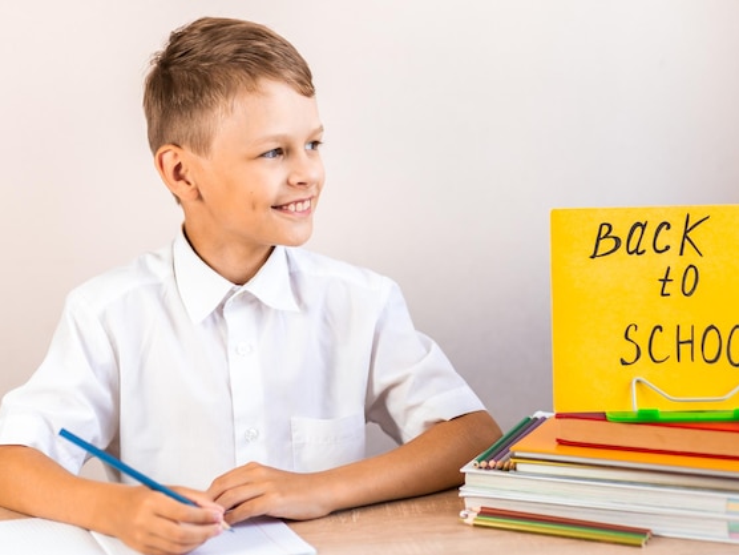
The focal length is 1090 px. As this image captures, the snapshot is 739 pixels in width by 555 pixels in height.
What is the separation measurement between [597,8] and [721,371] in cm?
79

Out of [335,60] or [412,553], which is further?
[335,60]

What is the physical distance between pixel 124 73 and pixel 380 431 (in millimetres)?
675

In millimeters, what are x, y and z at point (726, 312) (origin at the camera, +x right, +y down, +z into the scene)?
(335, 32, 1023)

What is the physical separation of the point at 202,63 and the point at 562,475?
2.13ft

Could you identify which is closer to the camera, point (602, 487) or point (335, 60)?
point (602, 487)

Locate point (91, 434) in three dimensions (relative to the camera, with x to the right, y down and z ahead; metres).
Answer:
(-0.34, 0.19, 1.32)

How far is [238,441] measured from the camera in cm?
136

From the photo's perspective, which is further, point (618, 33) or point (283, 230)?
point (618, 33)

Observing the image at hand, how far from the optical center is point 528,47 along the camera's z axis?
164 centimetres

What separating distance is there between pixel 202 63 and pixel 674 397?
68 centimetres

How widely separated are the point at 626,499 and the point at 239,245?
0.58m

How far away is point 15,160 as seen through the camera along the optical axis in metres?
1.61

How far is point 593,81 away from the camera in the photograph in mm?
1651

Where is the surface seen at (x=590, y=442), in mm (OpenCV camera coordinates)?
(211, 157, 1042)

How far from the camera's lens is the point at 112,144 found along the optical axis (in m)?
1.62

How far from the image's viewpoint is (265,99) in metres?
1.28

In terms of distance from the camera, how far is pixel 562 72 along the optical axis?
165 centimetres

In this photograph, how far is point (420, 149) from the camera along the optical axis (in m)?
1.66

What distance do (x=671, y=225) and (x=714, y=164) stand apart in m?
0.69

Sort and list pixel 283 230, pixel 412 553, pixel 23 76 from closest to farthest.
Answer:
pixel 412 553
pixel 283 230
pixel 23 76

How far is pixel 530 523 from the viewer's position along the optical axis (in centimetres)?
105

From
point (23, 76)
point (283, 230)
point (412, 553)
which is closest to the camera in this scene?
point (412, 553)
